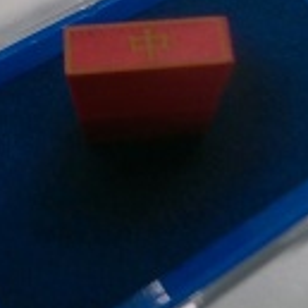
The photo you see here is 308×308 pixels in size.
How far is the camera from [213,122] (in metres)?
0.141

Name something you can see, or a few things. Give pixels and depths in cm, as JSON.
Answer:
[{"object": "red block", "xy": [149, 79], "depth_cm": 10.5}]

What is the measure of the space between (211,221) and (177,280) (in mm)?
17

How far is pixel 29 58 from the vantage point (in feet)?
0.470

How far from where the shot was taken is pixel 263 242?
13.1 cm

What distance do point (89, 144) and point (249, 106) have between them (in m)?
0.045

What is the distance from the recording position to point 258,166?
0.450 ft

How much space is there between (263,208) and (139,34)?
58 millimetres

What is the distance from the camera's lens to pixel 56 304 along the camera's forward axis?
126 mm

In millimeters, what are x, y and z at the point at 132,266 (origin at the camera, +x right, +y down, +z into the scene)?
(-5, 27, 129)

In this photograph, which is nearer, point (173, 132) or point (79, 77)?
point (79, 77)

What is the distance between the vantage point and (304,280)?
0.469 feet

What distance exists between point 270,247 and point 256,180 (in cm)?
2.2

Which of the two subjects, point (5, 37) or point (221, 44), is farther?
point (5, 37)

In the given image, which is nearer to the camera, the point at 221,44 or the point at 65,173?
the point at 221,44

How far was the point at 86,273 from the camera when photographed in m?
0.128

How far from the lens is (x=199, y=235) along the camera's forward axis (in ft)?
0.431

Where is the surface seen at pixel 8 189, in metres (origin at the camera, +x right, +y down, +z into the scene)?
(-0.037, 0.009, 0.134)
